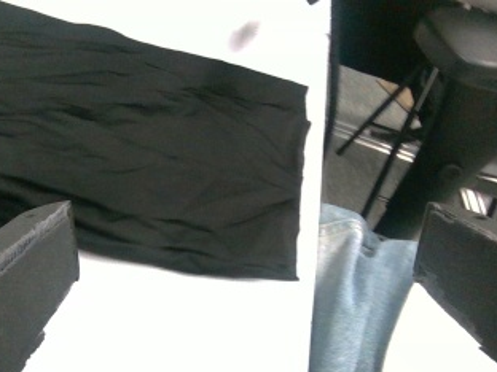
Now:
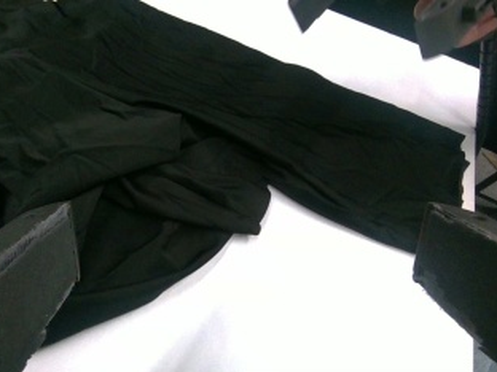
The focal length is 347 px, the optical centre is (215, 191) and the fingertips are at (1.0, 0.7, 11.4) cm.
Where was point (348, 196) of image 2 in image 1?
[135, 215]
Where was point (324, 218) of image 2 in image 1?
[101, 258]
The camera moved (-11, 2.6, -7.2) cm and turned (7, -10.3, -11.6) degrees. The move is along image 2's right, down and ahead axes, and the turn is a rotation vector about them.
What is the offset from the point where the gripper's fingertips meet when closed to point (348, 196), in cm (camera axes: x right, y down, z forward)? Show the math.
In image 1: (135, 215)
Lens distortion: small
With the camera's turn undone = (135, 215) rotated by (-7, 10.3, 11.6) degrees = (190, 247)
Parallax in x = 190 - 348 = -158 px
Pixels from centre = 190 - 215 = -25 px
Depth = (focal length * move right - pixels from centre * move ahead) / parallax = (347 * (-11) - (-25) * (-7.2)) / (-158) = (-3817 - 180) / (-158) = -3997 / (-158) = 25.3 cm
Right of the camera = (x - centre x) * depth / focal length = (348 - 215) * 25.3 / 347 = 9.7 cm
Down from the camera = (y - centre y) * depth / focal length = (196 - 191) * 25.3 / 347 = 0.4 cm
From the fingertips = (right, down, depth) - fingertips = (9.7, 0.4, 25.3) - (1.0, 0.7, 11.4) = (8.7, -0.3, 13.9) cm
If I closed now, would that point be between the fingertips? no
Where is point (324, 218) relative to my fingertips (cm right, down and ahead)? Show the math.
In image 1: (101, 258)
Lens distortion: small
With the camera's turn undone = (101, 258) rotated by (-7, 10.3, 11.6) degrees = (150, 281)
Parallax in x = 150 - 324 = -174 px
Pixels from centre = 150 - 215 = -65 px
Depth = (focal length * move right - pixels from centre * move ahead) / parallax = (347 * (-11) - (-65) * (-7.2)) / (-174) = (-3817 - 468) / (-174) = -4285 / (-174) = 24.6 cm
Right of the camera = (x - centre x) * depth / focal length = (324 - 215) * 24.6 / 347 = 7.7 cm
Down from the camera = (y - centre y) * depth / focal length = (218 - 191) * 24.6 / 347 = 1.9 cm
From the fingertips = (right, down, depth) - fingertips = (7.7, 1.9, 24.6) - (1.0, 0.7, 11.4) = (6.7, 1.2, 13.2) cm
If I closed now, would that point be between the fingertips? no
